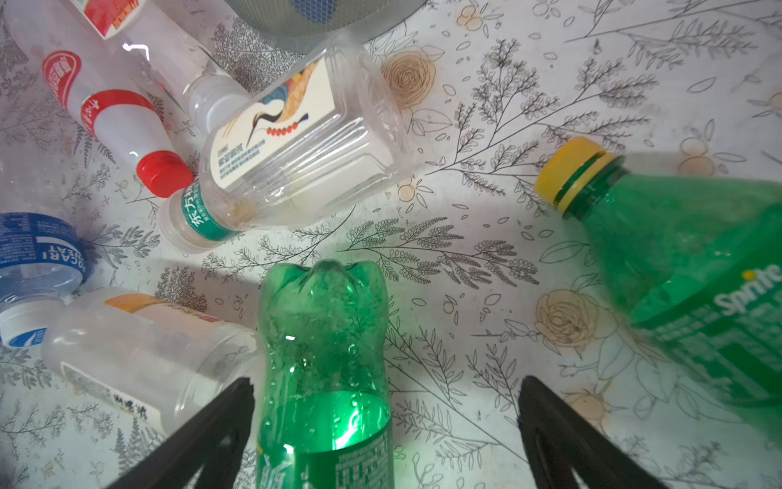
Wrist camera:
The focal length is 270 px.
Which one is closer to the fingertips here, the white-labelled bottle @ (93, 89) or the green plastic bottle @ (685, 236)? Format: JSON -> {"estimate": "green plastic bottle"}
